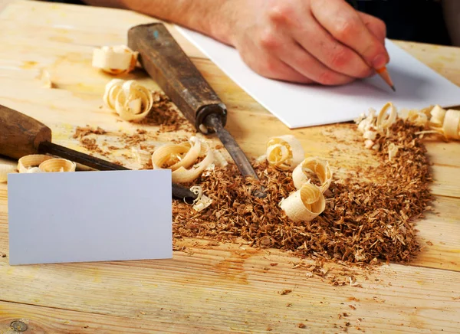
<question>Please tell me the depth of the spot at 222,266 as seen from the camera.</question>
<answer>The z-distance from the camera to the spot at 222,266 is 45.3 cm.</answer>
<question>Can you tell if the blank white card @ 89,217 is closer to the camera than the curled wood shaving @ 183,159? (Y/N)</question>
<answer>Y</answer>
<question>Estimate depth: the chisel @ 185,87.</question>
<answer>From the viewpoint of this photo, the chisel @ 185,87 is 57.2 cm away.</answer>
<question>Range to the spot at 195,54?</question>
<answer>The spot at 195,54 sits 66.6 cm from the camera.</answer>
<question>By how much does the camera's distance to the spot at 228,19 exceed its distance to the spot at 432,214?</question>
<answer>From the viewpoint, the spot at 228,19 is farther than the spot at 432,214 by approximately 15.0 cm.</answer>
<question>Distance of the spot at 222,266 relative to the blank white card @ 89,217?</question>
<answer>The actual distance between the blank white card @ 89,217 and the spot at 222,266 is close to 7.7 cm.</answer>
